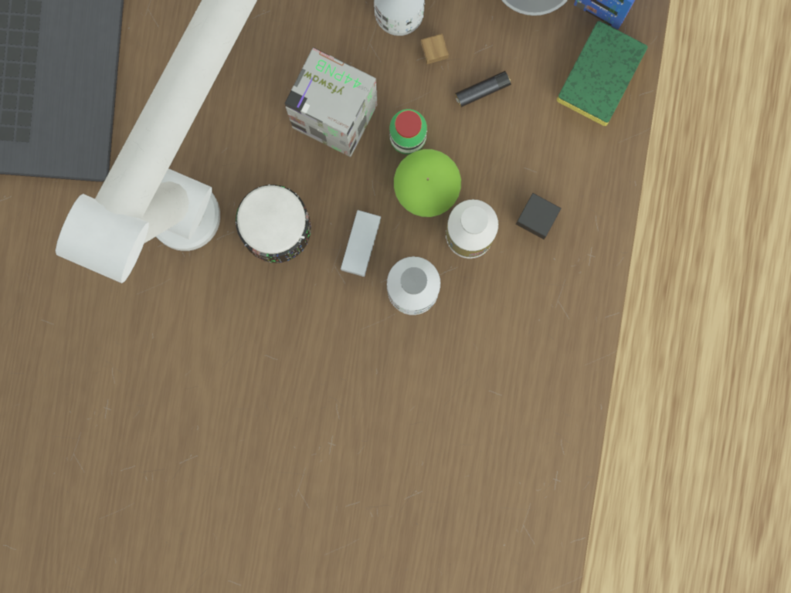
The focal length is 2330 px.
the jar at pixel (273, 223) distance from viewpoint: 2.63 m
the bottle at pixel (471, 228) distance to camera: 2.56 m
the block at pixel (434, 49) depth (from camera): 2.73 m
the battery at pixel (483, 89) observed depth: 2.73 m
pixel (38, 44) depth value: 2.74 m
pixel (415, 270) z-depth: 2.59 m
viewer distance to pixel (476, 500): 2.72 m
